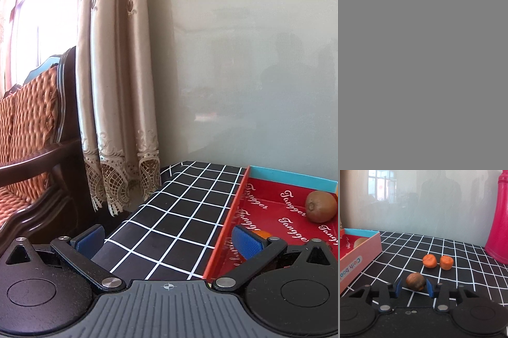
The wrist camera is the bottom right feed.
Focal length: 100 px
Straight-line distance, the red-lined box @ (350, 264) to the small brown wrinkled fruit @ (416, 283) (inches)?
5.0

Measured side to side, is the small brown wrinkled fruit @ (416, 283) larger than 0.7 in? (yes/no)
Yes.

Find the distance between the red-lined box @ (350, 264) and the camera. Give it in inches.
6.2

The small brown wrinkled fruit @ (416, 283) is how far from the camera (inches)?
5.9

